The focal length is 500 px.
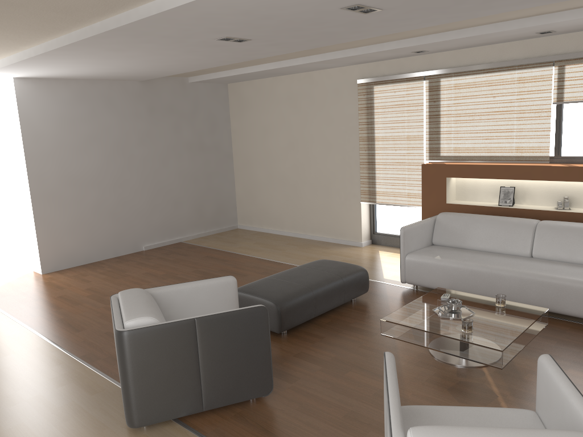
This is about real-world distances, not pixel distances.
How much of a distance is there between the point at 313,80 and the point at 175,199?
9.35 feet

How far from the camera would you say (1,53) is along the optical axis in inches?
195

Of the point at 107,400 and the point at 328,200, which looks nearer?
the point at 107,400

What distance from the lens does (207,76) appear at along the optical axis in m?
7.69

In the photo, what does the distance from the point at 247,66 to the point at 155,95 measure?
157cm

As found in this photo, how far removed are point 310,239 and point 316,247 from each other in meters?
0.51

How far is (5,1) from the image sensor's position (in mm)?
3110

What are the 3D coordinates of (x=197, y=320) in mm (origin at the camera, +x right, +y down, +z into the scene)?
(-560, 604, 3002)

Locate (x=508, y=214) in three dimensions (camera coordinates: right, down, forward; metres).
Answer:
(2.41, -0.05, 5.62)

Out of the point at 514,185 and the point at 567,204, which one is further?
the point at 514,185

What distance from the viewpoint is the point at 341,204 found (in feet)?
24.1

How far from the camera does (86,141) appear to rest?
691cm

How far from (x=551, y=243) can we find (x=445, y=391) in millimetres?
2278

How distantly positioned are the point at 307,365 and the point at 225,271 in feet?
9.18

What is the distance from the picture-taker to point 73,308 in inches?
207

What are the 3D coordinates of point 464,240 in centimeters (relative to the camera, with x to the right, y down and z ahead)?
(184, 24, 535)

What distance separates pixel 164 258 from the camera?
7.13 metres

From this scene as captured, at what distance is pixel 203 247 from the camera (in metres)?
7.66

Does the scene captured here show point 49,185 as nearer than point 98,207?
Yes

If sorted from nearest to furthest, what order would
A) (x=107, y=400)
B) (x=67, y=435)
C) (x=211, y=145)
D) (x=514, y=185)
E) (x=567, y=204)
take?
(x=67, y=435), (x=107, y=400), (x=567, y=204), (x=514, y=185), (x=211, y=145)

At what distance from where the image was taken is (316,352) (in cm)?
394

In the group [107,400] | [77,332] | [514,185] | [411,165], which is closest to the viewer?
[107,400]

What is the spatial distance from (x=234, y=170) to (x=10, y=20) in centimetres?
539
